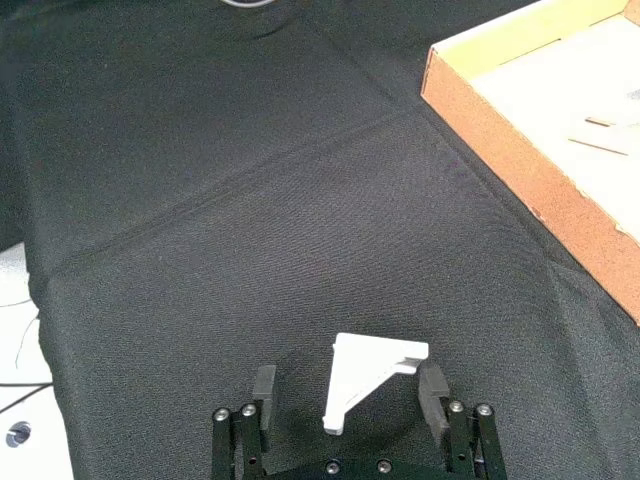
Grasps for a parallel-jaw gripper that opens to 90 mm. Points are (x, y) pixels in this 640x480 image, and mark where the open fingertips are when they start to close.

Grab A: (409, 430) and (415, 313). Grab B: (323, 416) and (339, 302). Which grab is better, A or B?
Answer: A

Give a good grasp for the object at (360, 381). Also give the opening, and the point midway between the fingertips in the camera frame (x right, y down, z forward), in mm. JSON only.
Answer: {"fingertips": [[314, 340], [394, 411]], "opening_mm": 49, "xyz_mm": [16, 64, 187]}

